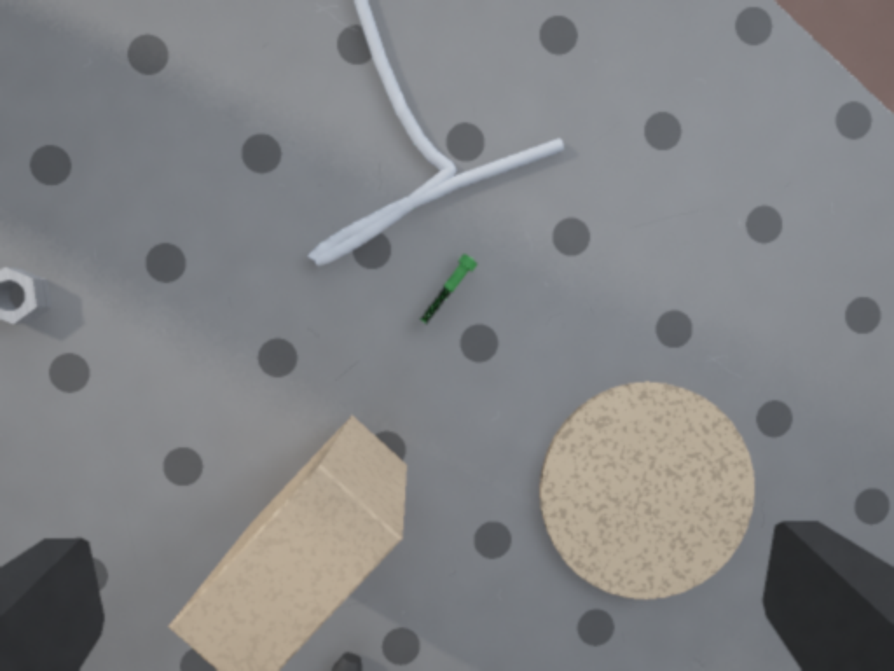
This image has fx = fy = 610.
**quick check: the nut at column 32, row 290 left or right of the tool tip
Reply in plain English.**
To center on the nut at column 32, row 290, the arm must translate left.

**if the hand moves 3.3 centimetres straight ahead, does it still fall short of the box at column 299, row 556**
yep

**Sideways adjustment for the bolt at column 449, row 287? Reply in plain English.**
I need to move sideways to line up with the bolt at column 449, row 287, and the move is 0.7 centimetres to the right.

**Lateral offset, tool tip to the box at column 299, row 556? Reply in plain English.**
Seen from the wrist camera, the box at column 299, row 556 is offset from the fingertips by 3.8 centimetres to the left.

**hmm, the coaster at column 646, row 490... left of my hand or right? Reply in plain English.**
Aligning the TCP with the coaster at column 646, row 490 requires a shift to the right.

**Should the arm shift up or down, in the image from its camera, to be aimed at the bolt at column 449, row 287? Reply in plain English.**
To face the bolt at column 449, row 287 head-on, the arm should shift in its camera frame up.

**If I want the fingers aimed exactly at the spot at pixel column 598, row 147, how do I shift them without going forward? Reply in plain English.**
The horizontal and vertical correction to target the spot at pixel column 598, row 147 is 7.0 centimetres to the right and 6.6 centimetres up.

**how far ahead of the gripper tips is the bolt at column 449, row 287 along its axis
Reply in plain English.**
Projected onto the approach axis, the distance from the fingertips to the bolt at column 449, row 287 comes to 16.2 centimetres.

